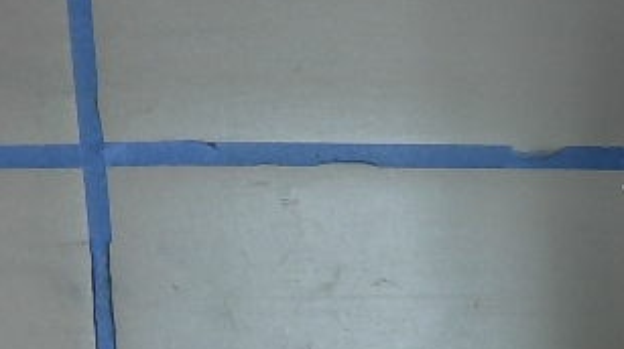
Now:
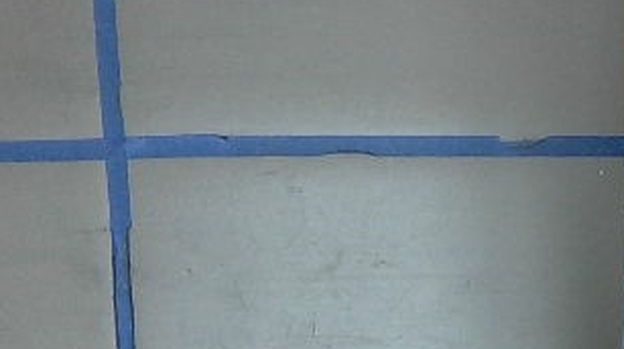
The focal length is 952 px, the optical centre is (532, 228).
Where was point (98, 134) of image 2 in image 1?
[74, 140]
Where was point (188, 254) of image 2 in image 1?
[173, 270]
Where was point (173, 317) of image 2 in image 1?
[158, 337]
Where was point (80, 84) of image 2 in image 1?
[53, 84]
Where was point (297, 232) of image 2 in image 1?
[292, 247]
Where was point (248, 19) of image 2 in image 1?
[237, 15]
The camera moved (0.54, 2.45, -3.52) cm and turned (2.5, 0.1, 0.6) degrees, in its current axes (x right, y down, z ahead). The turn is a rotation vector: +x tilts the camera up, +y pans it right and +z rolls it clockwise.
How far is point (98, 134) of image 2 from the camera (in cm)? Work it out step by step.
Same point in image 1: (74, 140)
Lens distortion: small
With the camera's turn undone = (74, 140) rotated by (-2.5, -0.1, -0.6) degrees = (73, 186)
Disparity in y = 186 - 134 = 52 px
Pixels from centre = 186 - 228 = -42 px
Depth = (focal length * move down - pixels from centre * move ahead) / disparity = (952 * 2.45 - (-42) * (-3.52)) / 52 = (2332.4 - 147.84) / 52 = 2184.56 / 52 = 42.0 cm
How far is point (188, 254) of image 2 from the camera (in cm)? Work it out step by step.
Same point in image 1: (173, 270)
Lens distortion: small
With the camera's turn undone = (173, 270) rotated by (-2.5, -0.1, -0.6) degrees = (171, 316)
Disparity in y = 316 - 254 = 62 px
Pixels from centre = 316 - 228 = 88 px
Depth = (focal length * move down - pixels from centre * move ahead) / disparity = (952 * 2.45 - 88 * (-3.52)) / 62 = (2332.4 - (-309.76)) / 62 = 2642.16 / 62 = 42.6 cm
